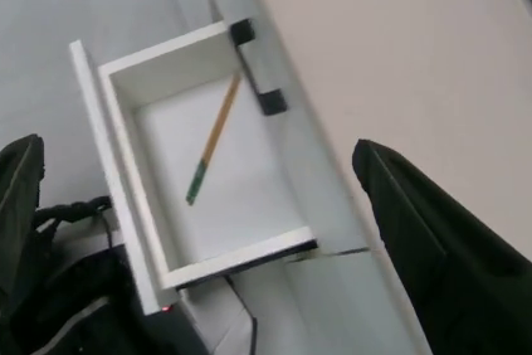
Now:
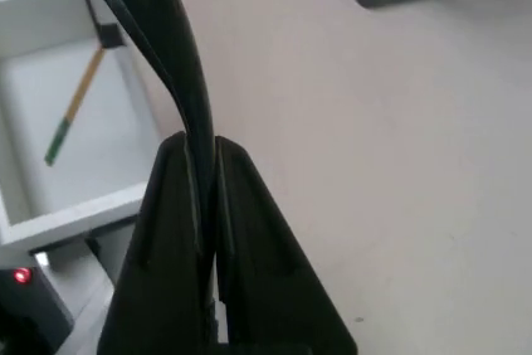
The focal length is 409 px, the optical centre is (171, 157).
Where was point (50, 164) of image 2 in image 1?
[191, 203]
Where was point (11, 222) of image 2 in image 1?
[170, 266]
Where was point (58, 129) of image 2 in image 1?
[197, 169]
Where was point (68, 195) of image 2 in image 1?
[210, 234]
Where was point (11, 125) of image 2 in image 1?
[155, 167]
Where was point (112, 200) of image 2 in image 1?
[263, 247]
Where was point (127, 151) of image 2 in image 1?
[266, 190]
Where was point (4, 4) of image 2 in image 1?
[151, 62]
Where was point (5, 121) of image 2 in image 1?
[149, 164]
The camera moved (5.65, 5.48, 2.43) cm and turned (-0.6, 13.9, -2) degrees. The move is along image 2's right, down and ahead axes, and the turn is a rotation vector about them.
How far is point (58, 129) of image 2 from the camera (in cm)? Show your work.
Same point in image 1: (197, 169)
Lens distortion: small
Corrected for the turn = (197, 169) rotated by (0.6, -13.9, 2) degrees = (97, 164)
Disparity in x = 97 - 58 = 39 px
Pixels from centre = 97 - 171 = -74 px
Depth = (focal length * move right - pixels from centre * move ahead) / disparity = (409 * 5.65 - (-74) * 2.43) / 39 = (2310.85 - (-179.82)) / 39 = 2490.67 / 39 = 63.9 cm
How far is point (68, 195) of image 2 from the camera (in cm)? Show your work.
Same point in image 1: (210, 234)
Lens distortion: small
Corrected for the turn = (210, 234) rotated by (0.6, -13.9, 2) degrees = (108, 230)
Disparity in x = 108 - 68 = 40 px
Pixels from centre = 108 - 171 = -63 px
Depth = (focal length * move right - pixels from centre * move ahead) / disparity = (409 * 5.65 - (-63) * 2.43) / 40 = (2310.85 - (-153.09)) / 40 = 2463.94 / 40 = 61.6 cm
